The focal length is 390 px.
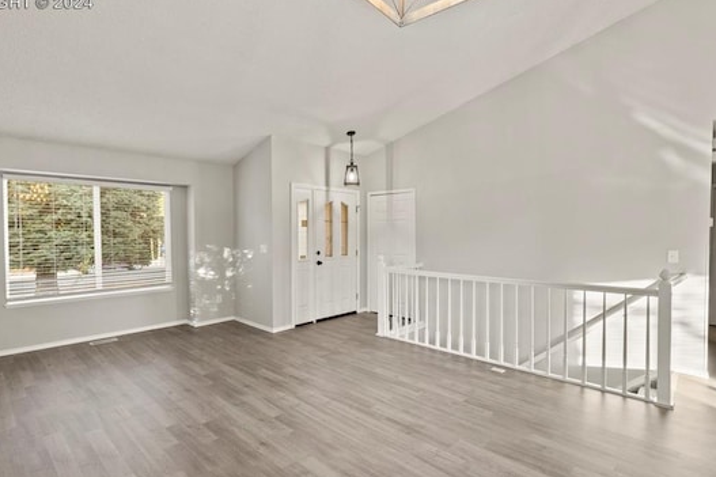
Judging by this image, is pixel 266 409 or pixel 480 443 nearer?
pixel 480 443

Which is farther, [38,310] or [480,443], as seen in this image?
[38,310]

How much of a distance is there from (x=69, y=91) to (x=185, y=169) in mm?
2128

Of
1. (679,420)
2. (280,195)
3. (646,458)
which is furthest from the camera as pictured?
(280,195)

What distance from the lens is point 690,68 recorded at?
377 centimetres

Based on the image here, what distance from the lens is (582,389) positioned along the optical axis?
129 inches

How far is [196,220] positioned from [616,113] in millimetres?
5493

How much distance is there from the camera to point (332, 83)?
171 inches

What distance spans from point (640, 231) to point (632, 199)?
35cm

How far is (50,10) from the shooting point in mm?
2748

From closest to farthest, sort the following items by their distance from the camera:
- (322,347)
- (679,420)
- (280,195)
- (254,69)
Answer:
(679,420)
(254,69)
(322,347)
(280,195)

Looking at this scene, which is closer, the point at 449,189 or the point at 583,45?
the point at 583,45

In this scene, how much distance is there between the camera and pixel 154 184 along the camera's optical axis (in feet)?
18.4

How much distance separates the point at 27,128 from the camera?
4.20 m

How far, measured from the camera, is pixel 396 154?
6287 millimetres

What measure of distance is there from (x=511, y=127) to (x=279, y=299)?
3.82 meters

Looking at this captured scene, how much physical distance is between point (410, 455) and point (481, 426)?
2.12 feet

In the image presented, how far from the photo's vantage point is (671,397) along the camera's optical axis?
3.08 m

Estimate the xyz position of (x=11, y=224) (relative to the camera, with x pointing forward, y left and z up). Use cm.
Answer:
(453, 398, 15)

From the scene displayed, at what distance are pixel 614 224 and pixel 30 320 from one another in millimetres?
6752

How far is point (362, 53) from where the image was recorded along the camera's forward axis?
155 inches

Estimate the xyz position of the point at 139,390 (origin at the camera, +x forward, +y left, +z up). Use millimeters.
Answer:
(3432, 1939, -1354)

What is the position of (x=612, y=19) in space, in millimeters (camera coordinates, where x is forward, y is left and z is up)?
(4123, -2651, 2275)
